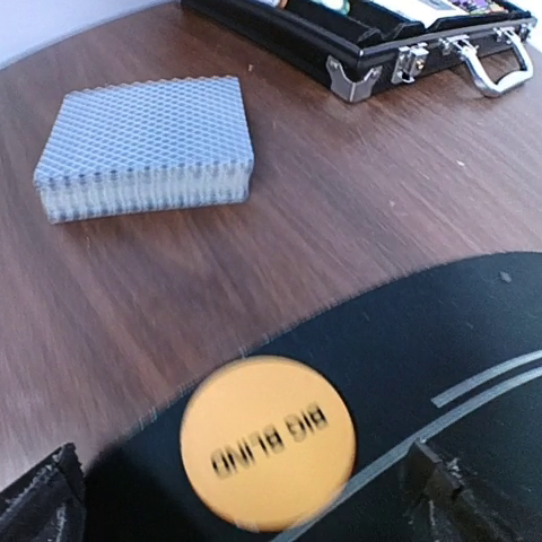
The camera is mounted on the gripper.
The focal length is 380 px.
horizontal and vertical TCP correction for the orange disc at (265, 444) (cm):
0.5 right and 0.2 up
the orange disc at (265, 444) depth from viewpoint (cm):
9.9
